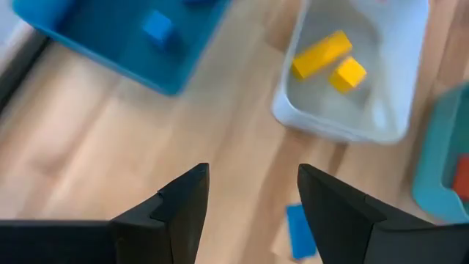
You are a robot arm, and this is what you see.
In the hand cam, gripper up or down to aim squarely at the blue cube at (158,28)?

Up, in the camera frame.

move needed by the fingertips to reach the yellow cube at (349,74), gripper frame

You'd move 137 mm right, 23 mm up and 222 mm forward.

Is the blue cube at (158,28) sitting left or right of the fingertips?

Left, judging by the image.

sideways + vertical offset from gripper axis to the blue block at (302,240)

Translate 73 mm right and 174 mm down.

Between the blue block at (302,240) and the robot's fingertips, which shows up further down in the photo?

The blue block at (302,240) is further down in the photo.

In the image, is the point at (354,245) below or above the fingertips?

The point at (354,245) appears below the fingertips in the image.

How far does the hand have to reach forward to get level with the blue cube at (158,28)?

That'd be 214 mm.

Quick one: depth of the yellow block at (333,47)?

The depth is 324 mm.

